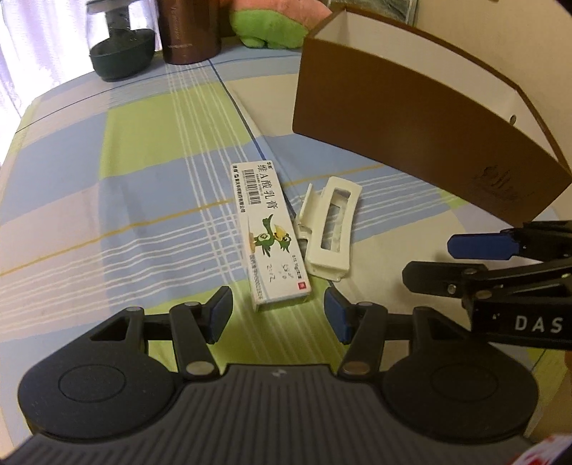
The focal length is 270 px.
When you look at this photo, can you tell me which of the two, the brown storage box at (410, 142) or the ointment box at (268, 237), is positioned farther away from the camera that took it?
The brown storage box
When you look at this photo, can you tell me which of the two, the checked tablecloth at (142, 200) or the point at (239, 325), is positioned farther away from the camera that took it?
The checked tablecloth at (142, 200)
When you look at this photo, can you tell me which of the two, the point at (416, 115) or the point at (207, 62), is positioned farther away from the camera that took it?
The point at (207, 62)
When you look at this photo, can you tell me which of the two, the point at (330, 196) or the point at (494, 251), is positioned farther away from the camera that took it?
The point at (330, 196)
When you look at this photo, can you tell me which of the two, the point at (317, 28) or the point at (84, 123), is positioned farther away from the camera that took it?
The point at (84, 123)
Length of the straight line joining the ointment box at (268, 237) and the brown storage box at (410, 142)?
6.9 inches
What's the spatial distance between the checked tablecloth at (142, 200) and the point at (239, 325)?
5.7 inches
Calculate the distance from the point at (330, 196) to the point at (317, 28).
7.3 inches
